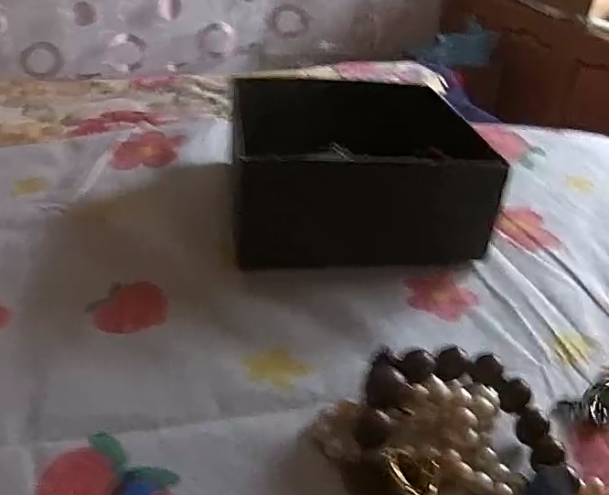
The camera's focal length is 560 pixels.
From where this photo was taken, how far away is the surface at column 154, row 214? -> 30.3 cm, roughly.
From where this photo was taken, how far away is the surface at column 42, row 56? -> 181.5 cm, roughly.
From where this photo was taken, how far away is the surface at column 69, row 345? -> 21.5 cm, roughly.
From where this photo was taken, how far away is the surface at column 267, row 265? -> 26.4 cm, roughly.
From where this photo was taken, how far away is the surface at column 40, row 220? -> 29.3 cm, roughly.
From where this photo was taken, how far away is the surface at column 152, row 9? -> 187.5 cm, roughly.
